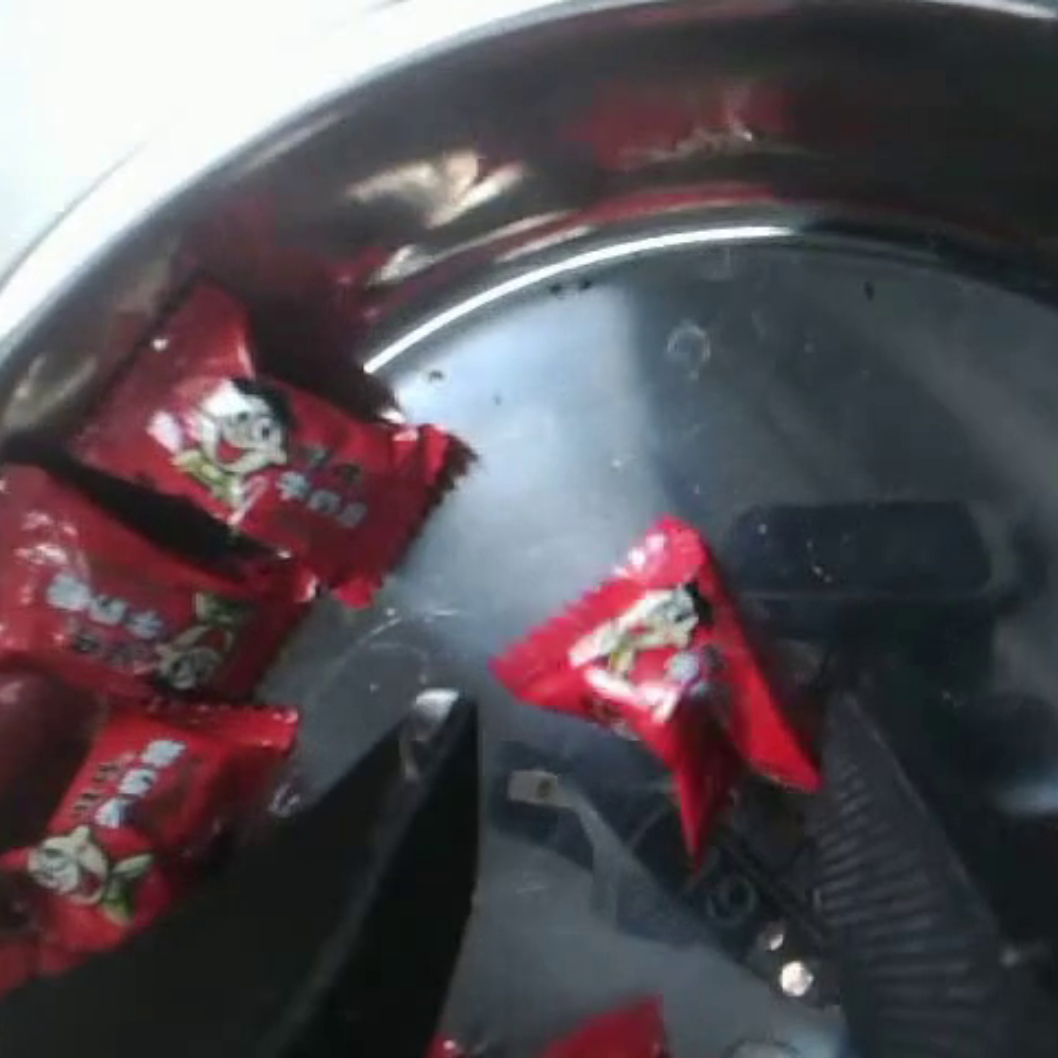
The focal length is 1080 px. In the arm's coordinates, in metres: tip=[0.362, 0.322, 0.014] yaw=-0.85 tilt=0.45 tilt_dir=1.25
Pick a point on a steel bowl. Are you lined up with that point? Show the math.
Steel bowl: pixel (620, 243)
Where the gripper would land: (680, 744)
Offset right in the image: about -0.011 m
Offset up in the image: about 0.065 m
Image right, in the arm's axes = (cos(yaw), sin(yaw)) = (cos(-0.85), sin(-0.85)) = (0.660, -0.751)
Image up, in the arm's axes = (-sin(yaw), cos(yaw)) = (0.751, 0.660)
Move = offset right * image right + offset up * image up = -0.011 * (0.660, -0.751) + 0.065 * (0.751, 0.660) = (0.042, 0.051) m
Goal = tip + move = (0.362, 0.322) + (0.042, 0.051) = (0.404, 0.373) m
Length of the move = sqrt(0.042^2 + 0.051^2) = 0.066 m
Lined up (within 0.02 m)? 0.066 >= 0.02, so no
